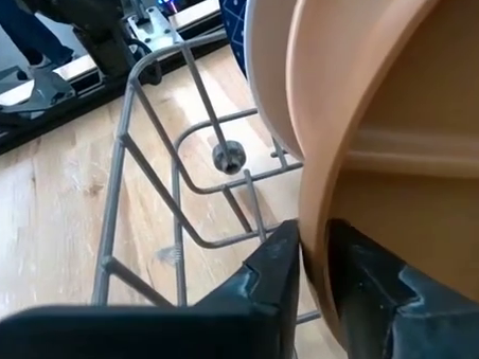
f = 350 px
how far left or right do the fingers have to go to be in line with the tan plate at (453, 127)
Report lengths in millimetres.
40 right
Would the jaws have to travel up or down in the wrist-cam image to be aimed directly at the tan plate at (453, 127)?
up
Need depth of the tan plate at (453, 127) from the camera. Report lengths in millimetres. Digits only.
101
